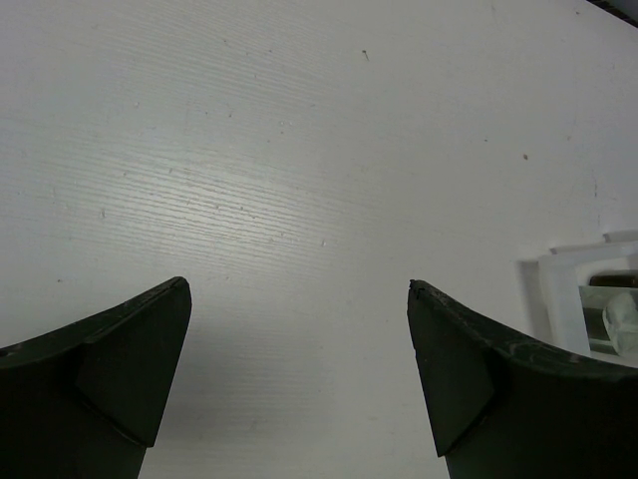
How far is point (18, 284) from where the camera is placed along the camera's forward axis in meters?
0.25

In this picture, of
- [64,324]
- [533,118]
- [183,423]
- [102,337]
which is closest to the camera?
[102,337]

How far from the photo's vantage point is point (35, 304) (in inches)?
9.95

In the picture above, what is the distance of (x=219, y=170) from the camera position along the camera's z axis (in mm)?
300

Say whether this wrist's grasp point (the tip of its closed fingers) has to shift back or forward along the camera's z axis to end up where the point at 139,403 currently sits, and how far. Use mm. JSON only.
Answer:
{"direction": "back", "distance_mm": 41}

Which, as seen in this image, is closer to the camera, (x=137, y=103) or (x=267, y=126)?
(x=137, y=103)

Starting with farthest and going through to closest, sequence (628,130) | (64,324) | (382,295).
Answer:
1. (628,130)
2. (382,295)
3. (64,324)

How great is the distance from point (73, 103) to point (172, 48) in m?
0.08

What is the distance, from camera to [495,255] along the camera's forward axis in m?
0.39

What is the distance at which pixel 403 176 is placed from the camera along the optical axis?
0.36 metres

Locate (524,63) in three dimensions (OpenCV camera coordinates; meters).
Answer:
(0.232, -0.196, 0.421)

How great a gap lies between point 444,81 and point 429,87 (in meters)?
0.02

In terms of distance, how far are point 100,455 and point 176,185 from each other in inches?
8.84

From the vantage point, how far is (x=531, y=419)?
0.207 ft

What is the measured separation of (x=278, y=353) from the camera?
307mm

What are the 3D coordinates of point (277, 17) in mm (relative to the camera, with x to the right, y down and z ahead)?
(-28, -188, 324)

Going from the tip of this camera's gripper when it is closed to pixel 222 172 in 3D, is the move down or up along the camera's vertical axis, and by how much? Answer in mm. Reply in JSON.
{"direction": "up", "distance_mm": 71}

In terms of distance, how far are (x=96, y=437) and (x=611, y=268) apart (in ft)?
1.71

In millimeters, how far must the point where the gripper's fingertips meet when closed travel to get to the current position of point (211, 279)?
159

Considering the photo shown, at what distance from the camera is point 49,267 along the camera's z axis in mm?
257

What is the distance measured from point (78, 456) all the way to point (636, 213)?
597 mm

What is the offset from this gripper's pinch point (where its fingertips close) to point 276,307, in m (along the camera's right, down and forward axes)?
(-0.022, 0.034, 0.159)

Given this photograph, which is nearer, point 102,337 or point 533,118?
point 102,337

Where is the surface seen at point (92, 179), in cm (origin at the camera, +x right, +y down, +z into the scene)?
(-15.2, -4.4, 26.9)

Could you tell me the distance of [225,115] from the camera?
0.998ft

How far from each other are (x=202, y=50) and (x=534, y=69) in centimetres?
35.5

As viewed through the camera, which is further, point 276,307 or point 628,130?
point 628,130
